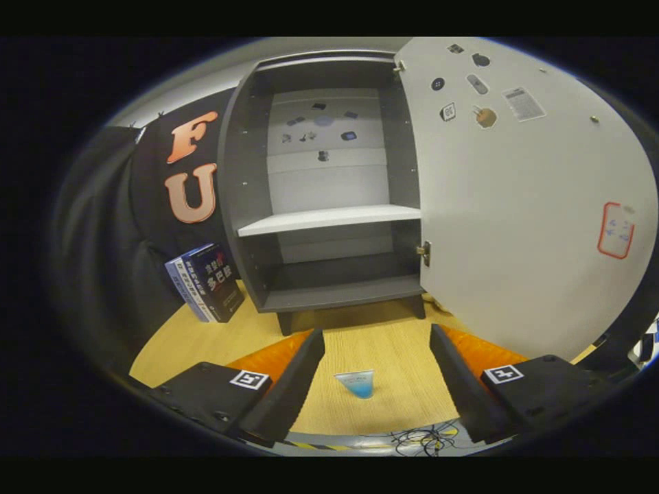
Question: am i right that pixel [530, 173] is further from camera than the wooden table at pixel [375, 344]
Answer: No

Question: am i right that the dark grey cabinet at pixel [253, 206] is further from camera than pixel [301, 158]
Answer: No

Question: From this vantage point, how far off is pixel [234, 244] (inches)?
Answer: Around 16.8 in

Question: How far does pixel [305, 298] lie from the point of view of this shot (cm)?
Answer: Around 54.4 cm

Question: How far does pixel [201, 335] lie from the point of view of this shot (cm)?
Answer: Around 57.1 cm

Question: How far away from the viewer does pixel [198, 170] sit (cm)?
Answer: Around 84.8 cm

